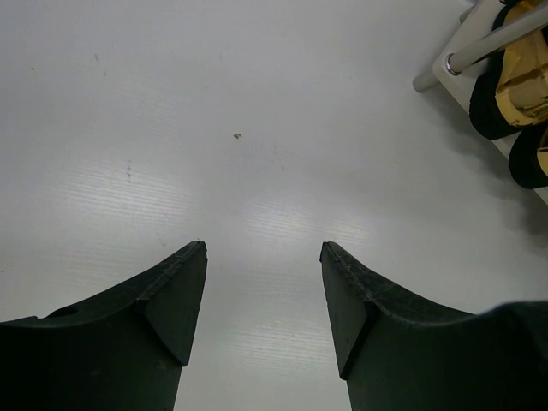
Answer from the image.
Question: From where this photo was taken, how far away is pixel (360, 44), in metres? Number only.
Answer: 0.478

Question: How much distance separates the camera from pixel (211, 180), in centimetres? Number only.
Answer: 39.9

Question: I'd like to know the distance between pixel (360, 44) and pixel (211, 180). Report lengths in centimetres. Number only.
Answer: 29.3

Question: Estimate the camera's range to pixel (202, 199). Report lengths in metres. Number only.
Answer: 0.394

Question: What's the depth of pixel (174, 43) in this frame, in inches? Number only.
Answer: 15.5

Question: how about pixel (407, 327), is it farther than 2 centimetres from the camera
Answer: yes

